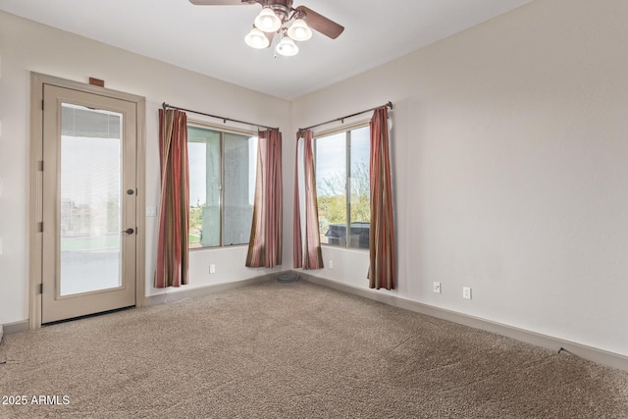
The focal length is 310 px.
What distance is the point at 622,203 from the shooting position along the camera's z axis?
2.26m

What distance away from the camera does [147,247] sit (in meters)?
3.73

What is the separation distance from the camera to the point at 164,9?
111 inches

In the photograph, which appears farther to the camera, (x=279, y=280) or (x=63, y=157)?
(x=279, y=280)

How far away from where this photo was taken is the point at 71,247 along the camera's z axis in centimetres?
322

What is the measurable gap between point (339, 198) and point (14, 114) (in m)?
3.64

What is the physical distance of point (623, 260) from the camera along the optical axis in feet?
7.41

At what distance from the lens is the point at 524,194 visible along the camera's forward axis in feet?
8.95

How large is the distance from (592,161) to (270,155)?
375cm

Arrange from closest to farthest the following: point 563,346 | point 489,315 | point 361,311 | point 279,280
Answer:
point 563,346
point 489,315
point 361,311
point 279,280

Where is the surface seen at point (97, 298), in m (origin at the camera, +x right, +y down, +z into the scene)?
(-2.34, 0.97, 3.37)

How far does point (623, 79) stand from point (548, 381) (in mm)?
2207

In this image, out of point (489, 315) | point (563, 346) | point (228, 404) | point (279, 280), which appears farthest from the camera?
point (279, 280)

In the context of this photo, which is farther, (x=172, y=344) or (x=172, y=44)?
(x=172, y=44)

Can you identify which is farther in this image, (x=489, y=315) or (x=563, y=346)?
(x=489, y=315)

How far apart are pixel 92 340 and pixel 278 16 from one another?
10.2 feet

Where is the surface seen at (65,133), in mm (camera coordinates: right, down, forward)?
(-2528, -768, 3168)

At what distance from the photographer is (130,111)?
3555 millimetres

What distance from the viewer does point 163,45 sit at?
3455mm

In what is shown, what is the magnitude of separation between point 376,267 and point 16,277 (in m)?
3.61

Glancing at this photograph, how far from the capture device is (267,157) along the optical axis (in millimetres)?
4789

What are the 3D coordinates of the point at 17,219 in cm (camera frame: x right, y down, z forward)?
(-277, 9, 291)

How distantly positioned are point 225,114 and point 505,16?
11.2 ft
